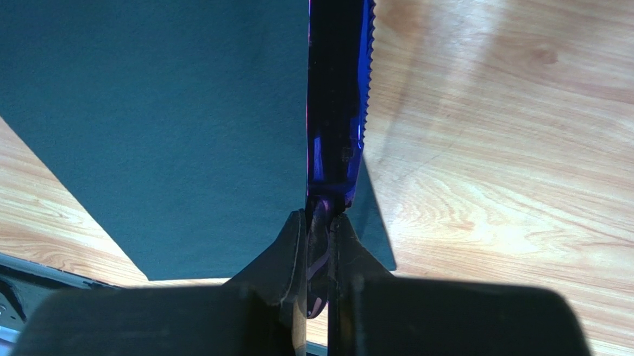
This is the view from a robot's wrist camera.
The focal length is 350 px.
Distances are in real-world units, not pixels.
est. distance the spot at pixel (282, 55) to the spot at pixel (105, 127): 11 cm.
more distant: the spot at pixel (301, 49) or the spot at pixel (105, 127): The spot at pixel (105, 127).
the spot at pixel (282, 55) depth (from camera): 15 cm.
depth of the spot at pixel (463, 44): 13 cm.
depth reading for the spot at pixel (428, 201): 18 cm.
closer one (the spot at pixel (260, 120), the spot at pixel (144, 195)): The spot at pixel (260, 120).
